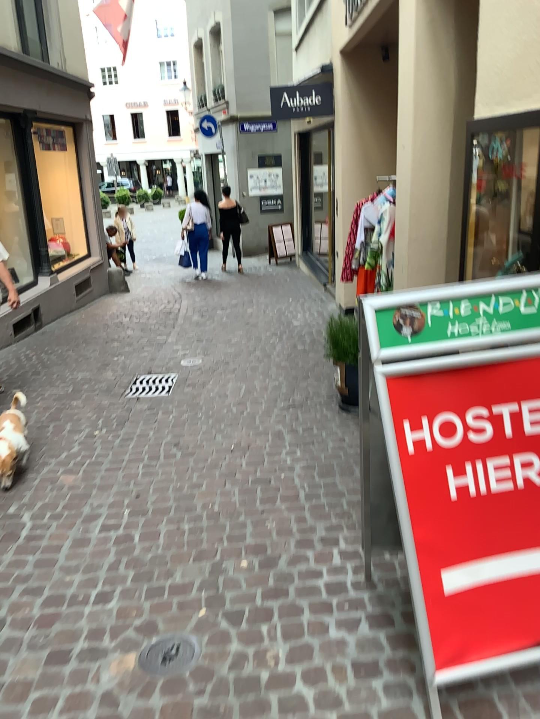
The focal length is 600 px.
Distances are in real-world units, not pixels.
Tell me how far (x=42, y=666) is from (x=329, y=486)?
60.7 inches

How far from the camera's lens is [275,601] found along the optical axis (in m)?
2.20

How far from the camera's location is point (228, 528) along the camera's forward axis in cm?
271

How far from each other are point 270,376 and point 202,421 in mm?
1025

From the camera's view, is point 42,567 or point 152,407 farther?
point 152,407

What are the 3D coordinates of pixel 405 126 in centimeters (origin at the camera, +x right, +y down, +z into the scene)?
(83, -138, 365)

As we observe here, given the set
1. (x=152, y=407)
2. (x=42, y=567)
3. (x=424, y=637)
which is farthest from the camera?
(x=152, y=407)

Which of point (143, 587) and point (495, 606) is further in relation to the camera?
point (143, 587)

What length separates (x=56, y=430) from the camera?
13.1ft

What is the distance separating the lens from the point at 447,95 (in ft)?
11.1

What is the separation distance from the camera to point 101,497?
3.09 meters

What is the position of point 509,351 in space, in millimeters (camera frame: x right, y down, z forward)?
(702, -2, 1747)

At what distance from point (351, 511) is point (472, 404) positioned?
1204 mm

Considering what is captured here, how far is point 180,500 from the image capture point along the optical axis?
2998mm

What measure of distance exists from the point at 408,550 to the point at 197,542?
1208 mm

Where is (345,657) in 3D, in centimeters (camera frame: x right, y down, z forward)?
(24, 97, 189)

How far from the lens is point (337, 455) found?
3.40 m

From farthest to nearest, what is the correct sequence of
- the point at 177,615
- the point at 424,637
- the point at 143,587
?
the point at 143,587
the point at 177,615
the point at 424,637

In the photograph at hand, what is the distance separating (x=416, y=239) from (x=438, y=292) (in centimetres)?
206

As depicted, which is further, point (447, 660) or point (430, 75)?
point (430, 75)

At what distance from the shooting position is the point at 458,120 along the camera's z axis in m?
2.70

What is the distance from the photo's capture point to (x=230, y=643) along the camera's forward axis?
2.01 metres

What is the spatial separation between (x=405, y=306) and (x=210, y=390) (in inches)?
120
